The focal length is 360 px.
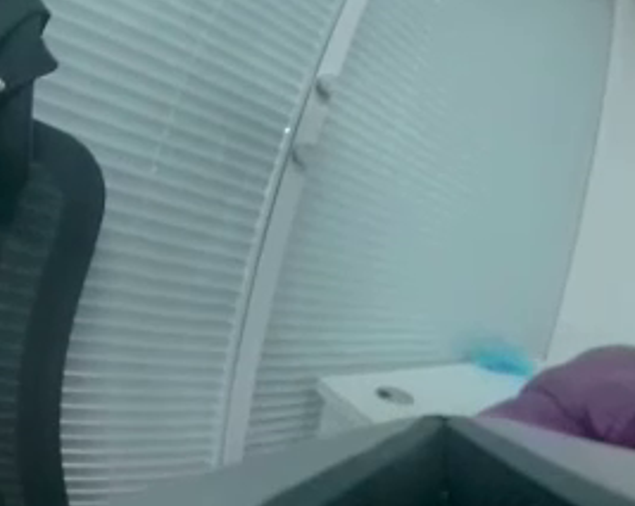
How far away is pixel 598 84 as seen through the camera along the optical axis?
1018mm

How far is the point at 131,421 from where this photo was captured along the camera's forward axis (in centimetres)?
48.3

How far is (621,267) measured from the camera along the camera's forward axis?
1.00 metres

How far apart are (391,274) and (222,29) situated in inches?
19.11

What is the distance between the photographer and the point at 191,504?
6.7 cm

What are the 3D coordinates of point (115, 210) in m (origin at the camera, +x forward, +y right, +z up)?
(0.438, -0.249, 0.050)

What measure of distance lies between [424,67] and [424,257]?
377 mm

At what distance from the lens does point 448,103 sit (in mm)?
654

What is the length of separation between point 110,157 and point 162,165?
63 millimetres

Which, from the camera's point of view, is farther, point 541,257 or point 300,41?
point 541,257

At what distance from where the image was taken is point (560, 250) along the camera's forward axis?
3.420 ft

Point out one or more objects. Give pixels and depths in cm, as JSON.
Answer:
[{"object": "cloth", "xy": [605, 402], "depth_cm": 10.2}]

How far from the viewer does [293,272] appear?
56.5cm

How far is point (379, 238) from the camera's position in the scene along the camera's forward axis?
24.99 inches

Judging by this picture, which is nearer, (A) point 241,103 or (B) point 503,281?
(A) point 241,103

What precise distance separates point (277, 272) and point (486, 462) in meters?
0.47

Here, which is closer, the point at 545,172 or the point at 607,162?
the point at 545,172

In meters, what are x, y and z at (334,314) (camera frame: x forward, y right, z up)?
(0.616, 0.027, -0.106)
